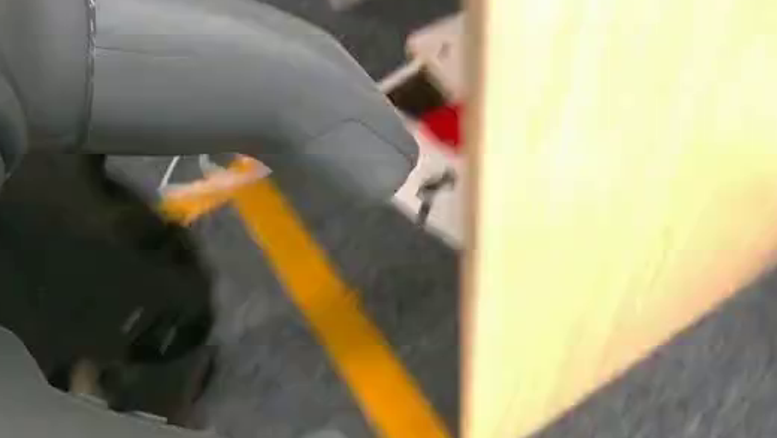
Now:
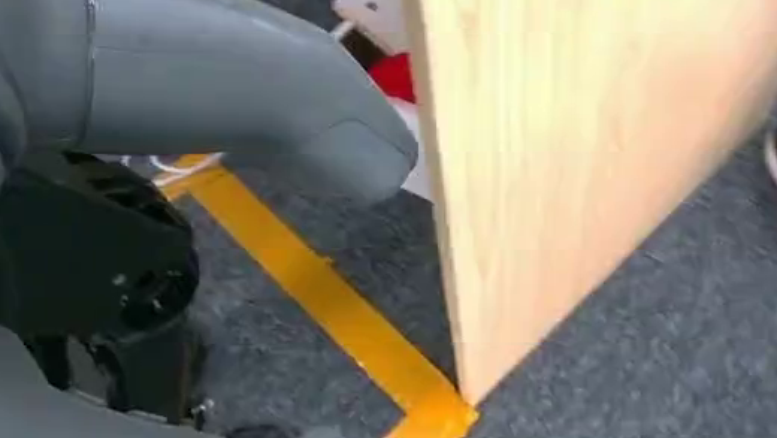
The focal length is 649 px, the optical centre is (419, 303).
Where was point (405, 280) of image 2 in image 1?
[427, 330]
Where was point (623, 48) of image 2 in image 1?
[690, 161]
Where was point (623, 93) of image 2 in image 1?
[682, 201]
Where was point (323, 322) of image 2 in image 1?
[338, 357]
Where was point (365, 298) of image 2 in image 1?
[384, 340]
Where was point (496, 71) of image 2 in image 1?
[556, 173]
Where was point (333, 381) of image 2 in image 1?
[337, 420]
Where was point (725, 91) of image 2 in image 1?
out of view
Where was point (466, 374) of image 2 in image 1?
out of view
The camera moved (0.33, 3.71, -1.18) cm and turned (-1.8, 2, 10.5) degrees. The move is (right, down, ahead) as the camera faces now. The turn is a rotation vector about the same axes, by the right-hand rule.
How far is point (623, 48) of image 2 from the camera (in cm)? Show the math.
Same point in image 1: (690, 161)
Lens distortion: small
With the camera's turn undone = (690, 161) rotated by (1.8, -2, -10.5) degrees = (634, 97)
Disparity in y = 97 - 48 = 49 px
Pixels from centre = 97 - 303 = -206 px
Depth = (focal length * move down - pixels from centre * move ahead) / disparity = (649 * 3.71 - (-206) * (-1.18)) / 49 = (2407.79 - 243.08) / 49 = 2164.71 / 49 = 44.2 cm
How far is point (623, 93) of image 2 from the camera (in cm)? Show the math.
Same point in image 1: (682, 201)
Lens distortion: small
With the camera's turn undone = (682, 201) rotated by (1.8, -2, -10.5) degrees = (633, 138)
Disparity in y = 138 - 93 = 45 px
Pixels from centre = 138 - 303 = -165 px
Depth = (focal length * move down - pixels from centre * move ahead) / disparity = (649 * 3.71 - (-165) * (-1.18)) / 45 = (2407.79 - 194.7) / 45 = 2213.09 / 45 = 49.2 cm
